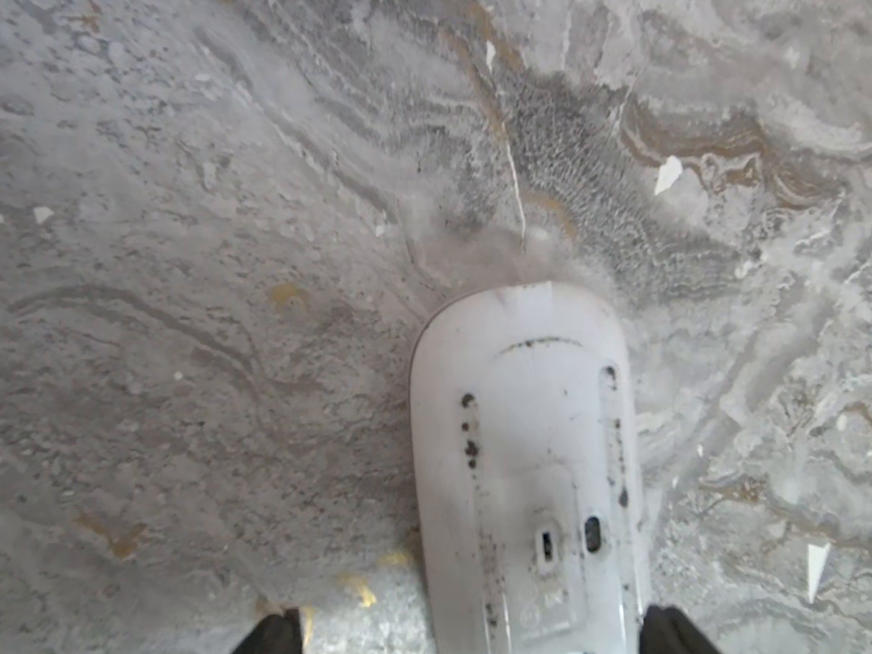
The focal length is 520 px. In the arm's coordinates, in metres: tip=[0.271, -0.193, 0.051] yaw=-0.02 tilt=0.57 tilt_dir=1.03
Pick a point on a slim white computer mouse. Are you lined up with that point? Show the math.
Slim white computer mouse: at (528, 502)
Going straight down, the gripper lands at: (445, 583)
Gap right in the picture ≈ 0.017 m
Gap up in the picture ≈ 0.017 m
Picture right, in the arm's axes = (cos(yaw), sin(yaw)) = (cos(-0.02), sin(-0.02)) = (1.000, -0.020)
Picture up, in the arm's axes = (-sin(yaw), cos(yaw)) = (0.020, 1.000)
Move = gap right × picture right + gap up × picture up = 0.017 × (1.000, -0.020) + 0.017 × (0.020, 1.000) = (0.017, 0.017) m
Target = tip + move = (0.271, -0.193) + (0.017, 0.017) = (0.288, -0.176) m
Distance to move = √(0.017² + 0.017²) = 0.024 m
Lined up (within 0.02 m)? 0.024 ≥ 0.02, so no
